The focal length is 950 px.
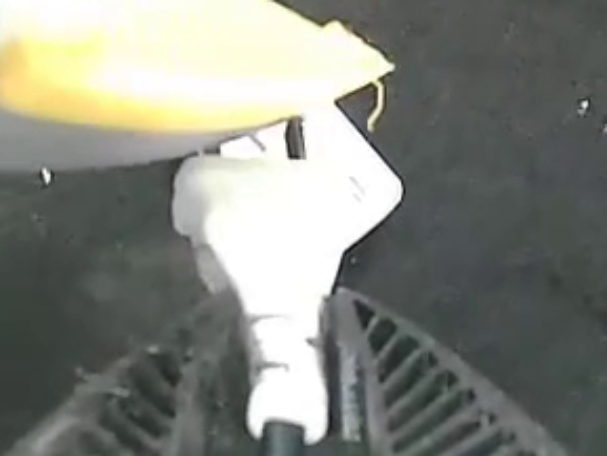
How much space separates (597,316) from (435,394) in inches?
5.96

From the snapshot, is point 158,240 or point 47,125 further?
point 158,240

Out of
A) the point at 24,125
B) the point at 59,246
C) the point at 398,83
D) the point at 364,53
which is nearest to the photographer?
the point at 24,125

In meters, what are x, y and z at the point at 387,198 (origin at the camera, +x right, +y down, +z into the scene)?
(0.021, -0.007, 0.232)

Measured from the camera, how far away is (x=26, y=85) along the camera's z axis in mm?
94

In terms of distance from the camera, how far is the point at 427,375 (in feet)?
0.36

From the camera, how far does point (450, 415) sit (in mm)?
104

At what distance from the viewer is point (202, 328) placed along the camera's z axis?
0.395 feet

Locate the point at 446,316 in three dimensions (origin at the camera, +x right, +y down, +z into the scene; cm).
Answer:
(3.6, 2.2, 23.8)

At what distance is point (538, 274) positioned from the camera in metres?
0.24

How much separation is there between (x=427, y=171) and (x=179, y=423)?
0.500 ft

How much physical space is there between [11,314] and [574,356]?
13.8 centimetres

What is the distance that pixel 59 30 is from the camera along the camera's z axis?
0.09 metres

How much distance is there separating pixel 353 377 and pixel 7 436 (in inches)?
4.74

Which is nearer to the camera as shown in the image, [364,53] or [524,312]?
[364,53]

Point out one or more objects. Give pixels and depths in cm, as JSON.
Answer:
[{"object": "white plug", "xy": [267, 234], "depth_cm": 13.3}]

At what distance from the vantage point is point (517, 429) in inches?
3.93

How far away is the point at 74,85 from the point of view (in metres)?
0.10
